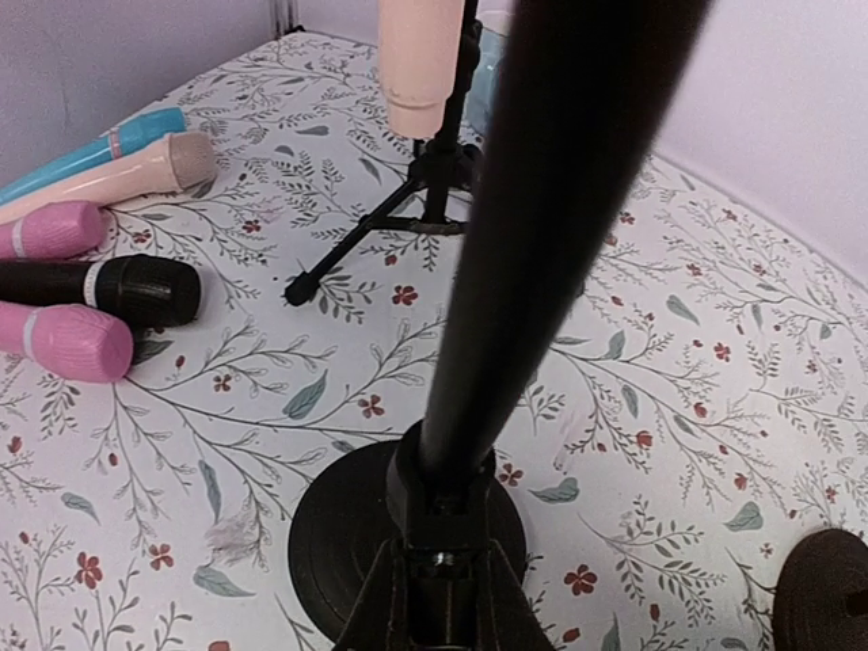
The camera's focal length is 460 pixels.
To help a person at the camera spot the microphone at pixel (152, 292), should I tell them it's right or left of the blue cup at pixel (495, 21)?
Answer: Left.
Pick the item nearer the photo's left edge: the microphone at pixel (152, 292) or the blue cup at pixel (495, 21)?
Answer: The microphone.
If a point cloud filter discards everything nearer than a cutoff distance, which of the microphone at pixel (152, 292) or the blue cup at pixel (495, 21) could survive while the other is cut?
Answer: The blue cup.
